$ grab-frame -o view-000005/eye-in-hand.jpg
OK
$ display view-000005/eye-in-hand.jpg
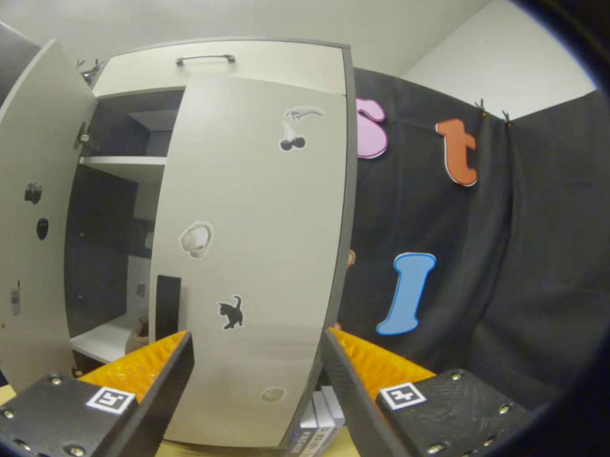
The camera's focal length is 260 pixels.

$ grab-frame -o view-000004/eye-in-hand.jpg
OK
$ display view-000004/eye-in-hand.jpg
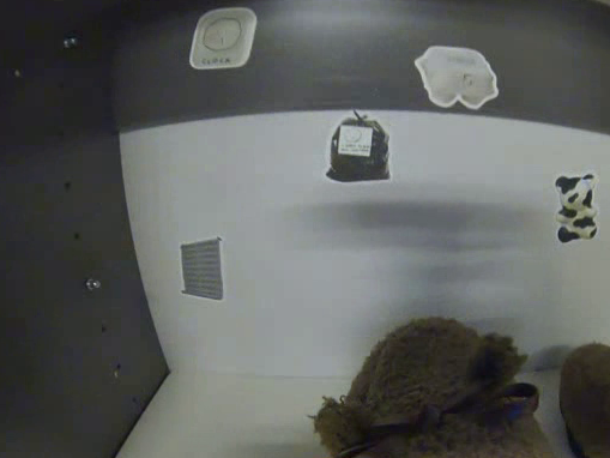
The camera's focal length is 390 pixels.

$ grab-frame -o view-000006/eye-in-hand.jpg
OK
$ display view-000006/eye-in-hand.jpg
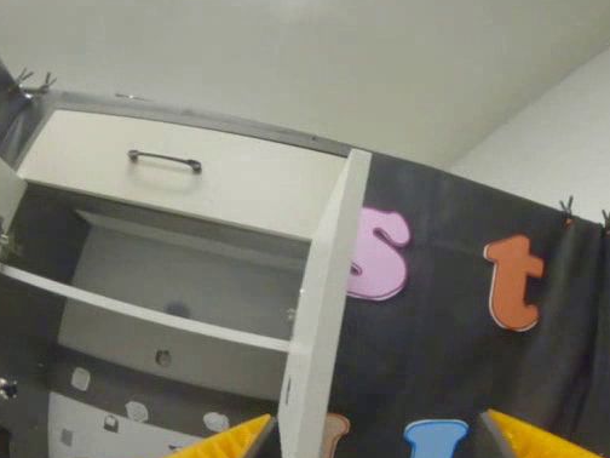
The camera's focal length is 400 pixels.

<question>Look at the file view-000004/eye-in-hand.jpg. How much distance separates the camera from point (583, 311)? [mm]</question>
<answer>Approximately 216 mm</answer>
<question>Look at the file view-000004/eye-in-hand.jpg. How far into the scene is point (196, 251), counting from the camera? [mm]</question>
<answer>Approximately 242 mm</answer>
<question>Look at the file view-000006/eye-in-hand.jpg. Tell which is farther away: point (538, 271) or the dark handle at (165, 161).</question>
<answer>Point (538, 271)</answer>
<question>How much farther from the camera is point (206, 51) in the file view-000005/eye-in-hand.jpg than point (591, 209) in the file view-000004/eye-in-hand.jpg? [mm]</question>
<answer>152 mm</answer>
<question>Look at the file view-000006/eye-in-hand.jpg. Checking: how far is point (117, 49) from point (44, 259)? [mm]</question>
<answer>Approximately 2013 mm</answer>
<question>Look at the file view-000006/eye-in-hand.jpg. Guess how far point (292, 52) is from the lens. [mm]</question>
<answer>Approximately 1900 mm</answer>
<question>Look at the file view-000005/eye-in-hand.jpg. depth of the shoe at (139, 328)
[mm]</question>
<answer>Approximately 407 mm</answer>
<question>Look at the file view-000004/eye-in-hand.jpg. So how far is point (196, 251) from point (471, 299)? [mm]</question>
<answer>Approximately 182 mm</answer>
